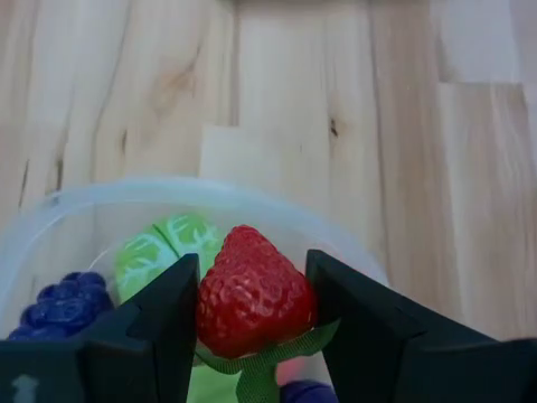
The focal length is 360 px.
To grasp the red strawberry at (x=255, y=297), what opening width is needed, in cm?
~2.9 cm
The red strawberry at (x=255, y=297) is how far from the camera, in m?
~0.083 m
